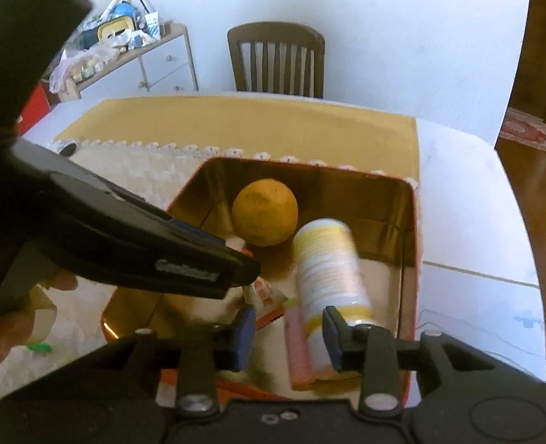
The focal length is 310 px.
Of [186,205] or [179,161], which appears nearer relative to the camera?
[186,205]

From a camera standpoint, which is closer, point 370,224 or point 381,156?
point 370,224

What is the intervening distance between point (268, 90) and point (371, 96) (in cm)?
39.7

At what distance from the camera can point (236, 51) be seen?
42.93 inches

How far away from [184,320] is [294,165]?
6.00 inches

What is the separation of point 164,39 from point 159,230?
1.218m

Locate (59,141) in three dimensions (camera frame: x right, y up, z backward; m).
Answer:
(-0.438, 0.170, -0.517)

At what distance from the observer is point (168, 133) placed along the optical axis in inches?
17.71

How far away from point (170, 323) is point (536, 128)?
289.1 cm

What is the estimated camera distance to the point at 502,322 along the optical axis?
197 mm

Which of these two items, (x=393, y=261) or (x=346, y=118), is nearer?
(x=393, y=261)

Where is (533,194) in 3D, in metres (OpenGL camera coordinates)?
(1.499, 0.187, -1.349)

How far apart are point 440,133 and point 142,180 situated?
0.413 meters

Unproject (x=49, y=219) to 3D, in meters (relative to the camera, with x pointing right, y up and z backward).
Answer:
(-0.065, 0.002, -0.074)

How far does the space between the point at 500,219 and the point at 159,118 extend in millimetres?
521

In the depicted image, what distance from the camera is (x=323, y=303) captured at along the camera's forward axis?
17.5cm

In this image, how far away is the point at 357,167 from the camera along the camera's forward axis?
34.6 centimetres

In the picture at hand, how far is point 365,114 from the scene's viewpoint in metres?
0.435

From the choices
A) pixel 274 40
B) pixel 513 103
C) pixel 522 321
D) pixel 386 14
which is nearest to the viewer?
pixel 522 321

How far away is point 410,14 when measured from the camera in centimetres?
79.9

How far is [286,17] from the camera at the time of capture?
0.960 metres

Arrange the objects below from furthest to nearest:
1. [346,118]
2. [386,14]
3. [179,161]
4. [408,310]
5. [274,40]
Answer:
[274,40], [386,14], [346,118], [179,161], [408,310]

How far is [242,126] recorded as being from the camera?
1.419ft
